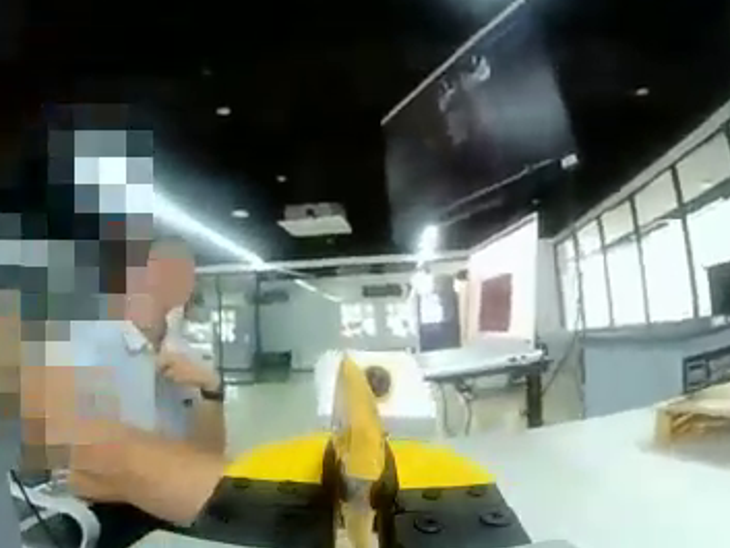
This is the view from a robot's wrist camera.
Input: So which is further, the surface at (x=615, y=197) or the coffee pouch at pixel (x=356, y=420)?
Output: surface at (x=615, y=197)
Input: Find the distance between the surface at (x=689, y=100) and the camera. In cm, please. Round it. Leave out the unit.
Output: 274
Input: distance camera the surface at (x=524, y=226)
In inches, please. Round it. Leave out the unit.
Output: 30
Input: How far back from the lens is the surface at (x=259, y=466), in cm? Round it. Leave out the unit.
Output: 9
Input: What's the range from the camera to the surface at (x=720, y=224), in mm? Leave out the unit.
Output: 3090
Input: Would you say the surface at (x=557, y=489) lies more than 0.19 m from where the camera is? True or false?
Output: True.
